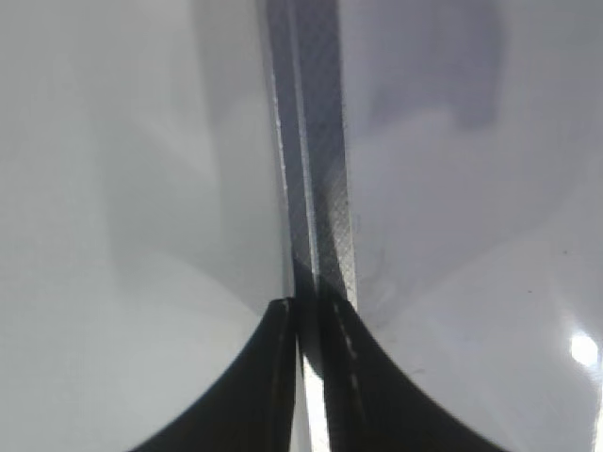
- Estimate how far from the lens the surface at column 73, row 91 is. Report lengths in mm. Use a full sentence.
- The camera is separated from the surface at column 73, row 91 by 111 millimetres.
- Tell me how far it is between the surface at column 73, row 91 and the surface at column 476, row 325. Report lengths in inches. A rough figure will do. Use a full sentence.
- A string stretched from the surface at column 73, row 91 to the surface at column 476, row 325 would measure 5 inches.
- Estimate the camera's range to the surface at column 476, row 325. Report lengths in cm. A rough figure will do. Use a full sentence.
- Measured from the camera, the surface at column 476, row 325 is 14 centimetres away.
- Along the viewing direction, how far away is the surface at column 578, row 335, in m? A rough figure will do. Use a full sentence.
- In this image, the depth of the surface at column 578, row 335 is roughly 0.15 metres.
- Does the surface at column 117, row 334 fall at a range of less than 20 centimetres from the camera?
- Yep
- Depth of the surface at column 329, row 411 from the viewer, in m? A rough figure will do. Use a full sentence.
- The surface at column 329, row 411 is at a depth of 0.10 metres.
